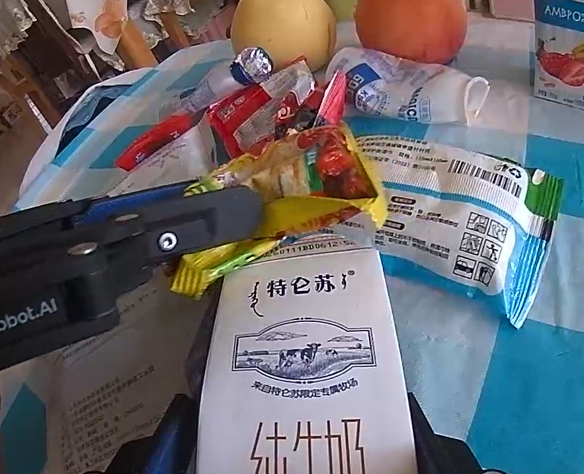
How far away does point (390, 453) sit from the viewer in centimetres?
7.9

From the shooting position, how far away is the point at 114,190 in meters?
0.231

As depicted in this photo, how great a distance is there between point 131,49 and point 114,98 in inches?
40.64

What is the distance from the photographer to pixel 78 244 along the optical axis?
93mm

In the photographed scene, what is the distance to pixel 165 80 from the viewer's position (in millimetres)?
415

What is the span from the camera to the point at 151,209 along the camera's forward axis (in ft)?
0.382

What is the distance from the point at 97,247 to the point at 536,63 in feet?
0.796

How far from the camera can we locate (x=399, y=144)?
0.175 meters

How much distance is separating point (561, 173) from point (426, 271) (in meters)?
0.096

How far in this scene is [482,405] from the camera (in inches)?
4.54

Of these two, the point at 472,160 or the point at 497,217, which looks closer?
the point at 497,217

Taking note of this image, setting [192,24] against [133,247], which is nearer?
[133,247]

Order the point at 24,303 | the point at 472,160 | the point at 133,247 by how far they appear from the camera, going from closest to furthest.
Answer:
the point at 24,303 < the point at 133,247 < the point at 472,160

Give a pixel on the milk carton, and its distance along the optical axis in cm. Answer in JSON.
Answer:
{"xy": [310, 458], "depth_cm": 8.1}

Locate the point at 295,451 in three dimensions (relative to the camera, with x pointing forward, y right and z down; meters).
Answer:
(0.082, 0.001, 0.048)

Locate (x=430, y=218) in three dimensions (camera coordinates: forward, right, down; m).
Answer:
(0.145, 0.051, -0.008)

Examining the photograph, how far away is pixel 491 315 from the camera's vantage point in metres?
0.135

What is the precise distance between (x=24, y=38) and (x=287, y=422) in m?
1.536
